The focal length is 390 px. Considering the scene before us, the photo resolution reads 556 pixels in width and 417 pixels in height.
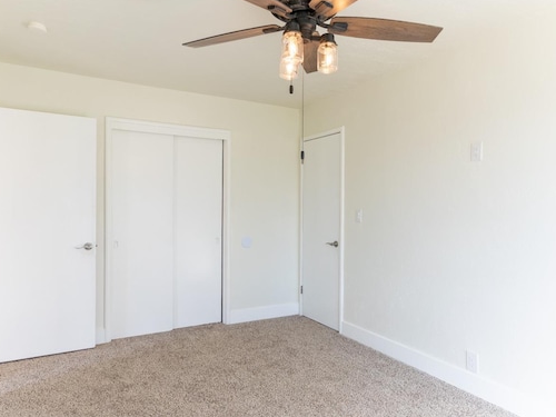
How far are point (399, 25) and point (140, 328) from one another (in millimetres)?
3457

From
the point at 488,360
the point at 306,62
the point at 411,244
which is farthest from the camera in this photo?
the point at 411,244

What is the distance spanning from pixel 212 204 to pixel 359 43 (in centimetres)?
227

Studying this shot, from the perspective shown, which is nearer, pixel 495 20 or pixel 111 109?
pixel 495 20

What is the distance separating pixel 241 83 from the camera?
12.0 feet

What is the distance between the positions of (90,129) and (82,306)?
1520 millimetres

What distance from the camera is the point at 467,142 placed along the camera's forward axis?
2616 mm

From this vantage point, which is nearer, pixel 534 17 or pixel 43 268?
pixel 534 17

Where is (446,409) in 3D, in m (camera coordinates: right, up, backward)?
(1.03, -1.24, -2.34)

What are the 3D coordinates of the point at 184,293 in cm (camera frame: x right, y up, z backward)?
(-97, -88, -408)

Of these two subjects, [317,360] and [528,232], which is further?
[317,360]

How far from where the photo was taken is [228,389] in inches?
104

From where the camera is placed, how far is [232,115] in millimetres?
4233

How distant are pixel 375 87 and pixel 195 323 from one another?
2.94m

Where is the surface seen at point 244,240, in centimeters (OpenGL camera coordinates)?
(-37, -35, -428)

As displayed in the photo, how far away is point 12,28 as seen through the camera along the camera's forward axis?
2609mm

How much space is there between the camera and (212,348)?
11.3ft

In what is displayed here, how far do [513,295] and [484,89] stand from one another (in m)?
1.32

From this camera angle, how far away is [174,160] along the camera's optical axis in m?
4.01

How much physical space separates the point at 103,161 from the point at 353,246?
2.43 metres

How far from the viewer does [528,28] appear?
7.36ft

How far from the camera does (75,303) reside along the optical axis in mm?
3390

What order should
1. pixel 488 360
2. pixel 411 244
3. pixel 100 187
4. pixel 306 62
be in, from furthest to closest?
pixel 100 187 > pixel 411 244 > pixel 488 360 > pixel 306 62
